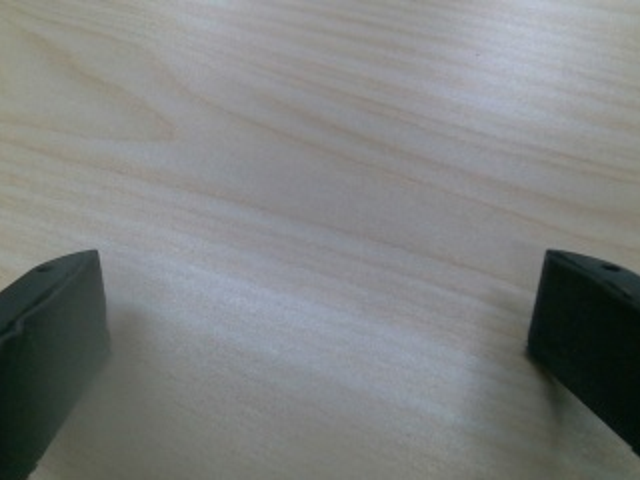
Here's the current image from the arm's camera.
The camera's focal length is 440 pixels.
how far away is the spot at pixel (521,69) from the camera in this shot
0.160 m, roughly.

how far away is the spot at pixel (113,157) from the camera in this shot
0.134 m, roughly.

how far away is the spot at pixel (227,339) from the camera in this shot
0.114 m, roughly.

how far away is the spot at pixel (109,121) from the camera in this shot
0.139 m, roughly.

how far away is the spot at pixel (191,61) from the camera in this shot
0.152 m, roughly.

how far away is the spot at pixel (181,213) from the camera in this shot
0.128 m, roughly.

